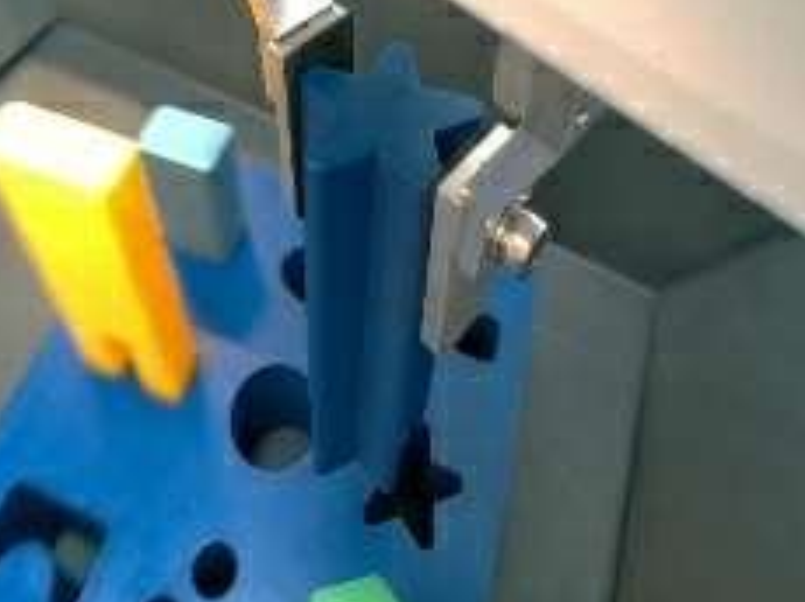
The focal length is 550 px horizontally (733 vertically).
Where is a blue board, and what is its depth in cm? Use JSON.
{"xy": [148, 481], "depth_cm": 24.3}
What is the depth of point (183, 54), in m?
0.43
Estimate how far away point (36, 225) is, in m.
0.20
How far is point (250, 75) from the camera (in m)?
0.41
